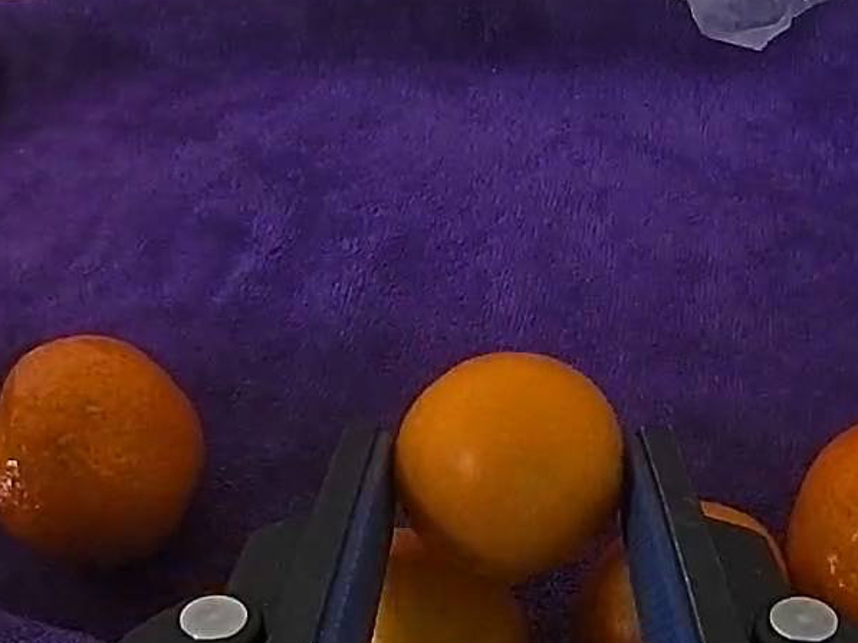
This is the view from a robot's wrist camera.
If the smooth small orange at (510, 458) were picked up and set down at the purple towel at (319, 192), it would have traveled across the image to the left.
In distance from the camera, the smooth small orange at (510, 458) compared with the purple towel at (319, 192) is closer.
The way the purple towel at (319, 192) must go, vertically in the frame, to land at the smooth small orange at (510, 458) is down.
